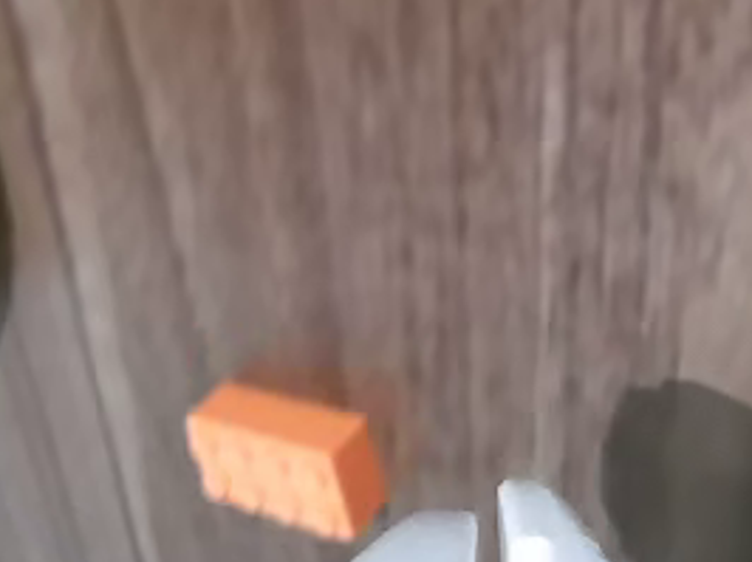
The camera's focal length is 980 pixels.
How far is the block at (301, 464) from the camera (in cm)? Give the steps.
True size ≈ 3.8 cm
Opposite edges: (189, 437), (384, 485)
Size in the image = √((384 - 189)² + (485 - 437)²) = 201 px
Distance = focal length · true size / size in the image = 980 · 3.8 / 201 = 18.5 cm
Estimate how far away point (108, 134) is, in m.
0.181
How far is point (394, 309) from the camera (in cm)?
15.5
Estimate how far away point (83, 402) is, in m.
0.234
